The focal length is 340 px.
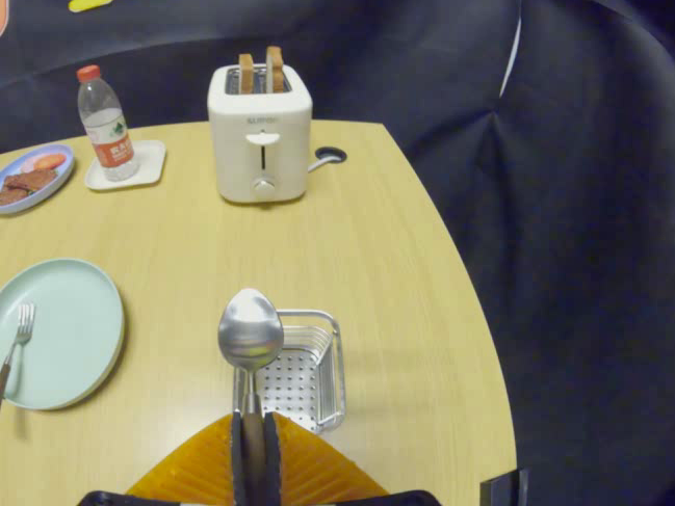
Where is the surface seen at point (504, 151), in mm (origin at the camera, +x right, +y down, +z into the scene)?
(449, -300, 751)

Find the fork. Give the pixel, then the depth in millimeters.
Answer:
[8, 367], 200 millimeters

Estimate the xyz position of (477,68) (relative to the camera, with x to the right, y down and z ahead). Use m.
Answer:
(0.390, -0.528, 0.660)

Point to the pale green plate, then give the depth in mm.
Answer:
(73, 307), 286 mm

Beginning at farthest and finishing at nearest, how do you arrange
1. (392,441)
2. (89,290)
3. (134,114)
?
(134,114) → (89,290) → (392,441)

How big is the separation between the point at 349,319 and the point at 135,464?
0.269 metres

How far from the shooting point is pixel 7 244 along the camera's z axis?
32.6 cm

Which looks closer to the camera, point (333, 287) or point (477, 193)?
point (333, 287)

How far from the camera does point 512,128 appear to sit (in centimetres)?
70.9

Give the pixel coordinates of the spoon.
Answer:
(251,331)

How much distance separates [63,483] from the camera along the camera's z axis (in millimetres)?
152

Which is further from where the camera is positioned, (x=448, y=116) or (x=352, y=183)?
(x=448, y=116)

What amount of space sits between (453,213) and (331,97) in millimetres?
532

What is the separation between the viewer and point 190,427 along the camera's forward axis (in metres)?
0.236

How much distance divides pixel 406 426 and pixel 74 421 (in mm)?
320

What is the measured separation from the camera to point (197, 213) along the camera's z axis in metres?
0.422

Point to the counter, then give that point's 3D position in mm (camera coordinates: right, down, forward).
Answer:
(208, 234), at (-161, -29, 400)

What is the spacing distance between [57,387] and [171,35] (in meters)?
0.756

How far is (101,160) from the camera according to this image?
15.80 inches

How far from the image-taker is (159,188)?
1.476 feet

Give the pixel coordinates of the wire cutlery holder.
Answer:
(312, 371)

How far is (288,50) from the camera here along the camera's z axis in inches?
23.71
